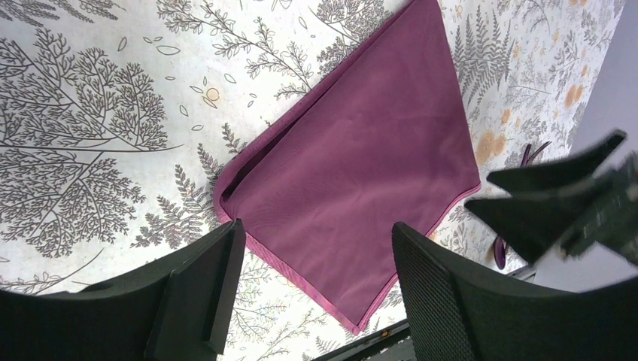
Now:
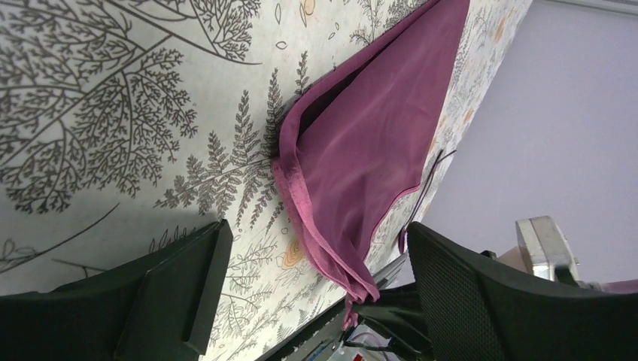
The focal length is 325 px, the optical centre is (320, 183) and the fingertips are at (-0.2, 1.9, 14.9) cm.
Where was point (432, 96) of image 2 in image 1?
[444, 99]
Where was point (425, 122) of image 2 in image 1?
[450, 126]
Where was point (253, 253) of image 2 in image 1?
[244, 274]
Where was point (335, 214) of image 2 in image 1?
[333, 239]
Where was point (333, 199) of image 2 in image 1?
[325, 225]
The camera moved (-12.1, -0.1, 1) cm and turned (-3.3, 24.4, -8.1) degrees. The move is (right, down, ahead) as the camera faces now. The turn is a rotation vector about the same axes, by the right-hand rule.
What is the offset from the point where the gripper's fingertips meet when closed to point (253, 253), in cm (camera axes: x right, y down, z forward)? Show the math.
Same point in image 1: (244, 274)
Lens distortion: small
Corrected for the turn = (244, 274) rotated by (3.3, -24.4, 8.1) degrees = (58, 247)
Parallax in x = 58 − 253 = -195 px
Pixels from centre = 58 − 320 = -262 px
Depth = (focal length × move right − pixels from centre × move ahead) / parallax = (325 × (-12.1) − (-262) × 1) / (-195) = (-3932.5 − (-262)) / (-195) = -3670.5 / (-195) = 18.8 cm
Right of the camera = (x − centre x) × depth / focal length = (253 − 320) × 18.8 / 325 = -3.9 cm
Down from the camera = (y − centre y) × depth / focal length = (253 − 183) × 18.8 / 325 = 4.0 cm
From the fingertips = (right, down, depth) − fingertips = (-3.9, 4.0, 18.8) − (-0.2, 1.9, 14.9) = (-3.7, 2.1, 3.9) cm
Would the fingertips close on that exact spot? no
